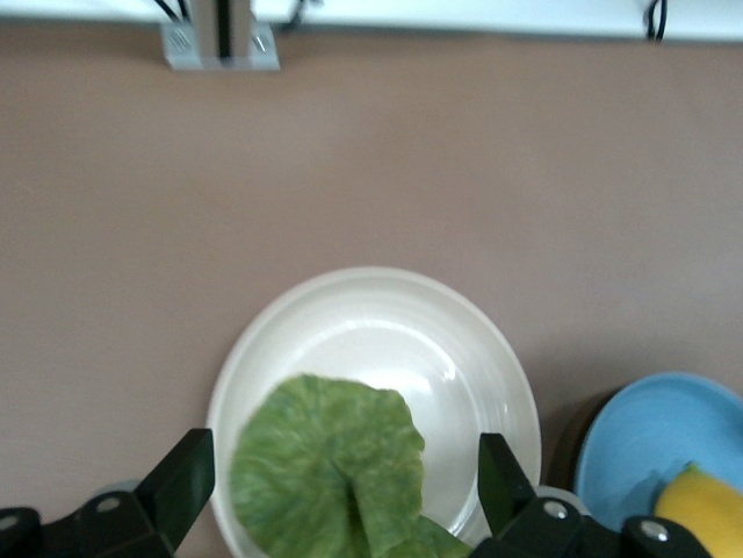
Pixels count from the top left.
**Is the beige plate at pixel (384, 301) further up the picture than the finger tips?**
yes

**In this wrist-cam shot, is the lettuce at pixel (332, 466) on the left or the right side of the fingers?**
left

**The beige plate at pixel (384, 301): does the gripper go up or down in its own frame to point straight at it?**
up

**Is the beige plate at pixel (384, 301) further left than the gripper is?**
no

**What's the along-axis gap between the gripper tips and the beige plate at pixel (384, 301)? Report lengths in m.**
about 0.134 meters

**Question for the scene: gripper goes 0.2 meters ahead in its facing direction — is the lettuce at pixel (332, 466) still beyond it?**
no

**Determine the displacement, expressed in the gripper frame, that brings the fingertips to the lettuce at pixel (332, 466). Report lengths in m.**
0.014 meters to the left, then 0.047 meters down, then 0.083 meters forward

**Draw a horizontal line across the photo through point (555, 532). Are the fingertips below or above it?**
above

